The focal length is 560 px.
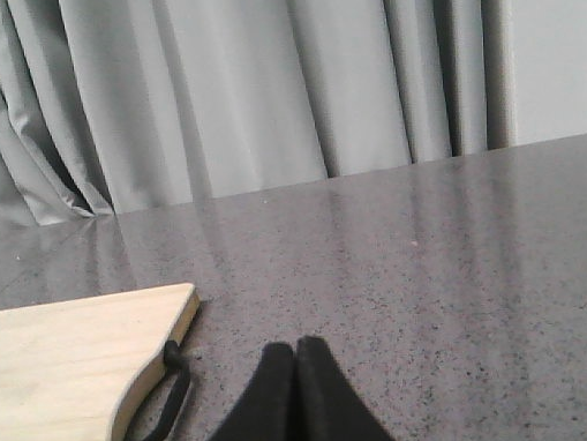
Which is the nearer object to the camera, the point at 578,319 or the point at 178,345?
the point at 578,319

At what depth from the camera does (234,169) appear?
0.759 meters

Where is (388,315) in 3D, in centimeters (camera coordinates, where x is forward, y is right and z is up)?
(36.1, 6.1, -6.1)

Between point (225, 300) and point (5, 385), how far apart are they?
0.510ft

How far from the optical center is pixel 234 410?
0.282 ft

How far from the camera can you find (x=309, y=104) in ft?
2.359

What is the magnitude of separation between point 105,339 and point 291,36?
46.2cm

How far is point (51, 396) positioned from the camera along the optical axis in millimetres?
312

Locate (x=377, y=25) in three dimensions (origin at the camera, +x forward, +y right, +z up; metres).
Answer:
(0.671, 0.099, 0.229)

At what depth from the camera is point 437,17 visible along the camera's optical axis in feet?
2.259

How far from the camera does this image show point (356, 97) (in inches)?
27.88

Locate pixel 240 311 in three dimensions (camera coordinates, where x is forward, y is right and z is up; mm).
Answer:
(410, -39, -66)

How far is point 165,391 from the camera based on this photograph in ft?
1.071

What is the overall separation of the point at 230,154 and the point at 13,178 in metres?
0.291

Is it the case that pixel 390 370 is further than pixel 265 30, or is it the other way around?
pixel 265 30

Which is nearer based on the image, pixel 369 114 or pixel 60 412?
pixel 60 412

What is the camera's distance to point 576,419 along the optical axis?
24.4 cm

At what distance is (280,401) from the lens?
3.47 inches

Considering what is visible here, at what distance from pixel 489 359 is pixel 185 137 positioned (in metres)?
0.553

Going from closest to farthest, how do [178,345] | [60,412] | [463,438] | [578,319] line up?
[463,438]
[60,412]
[578,319]
[178,345]

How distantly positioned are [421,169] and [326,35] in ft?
0.655

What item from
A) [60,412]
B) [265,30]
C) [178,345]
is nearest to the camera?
[60,412]

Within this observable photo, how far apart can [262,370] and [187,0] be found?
0.672m
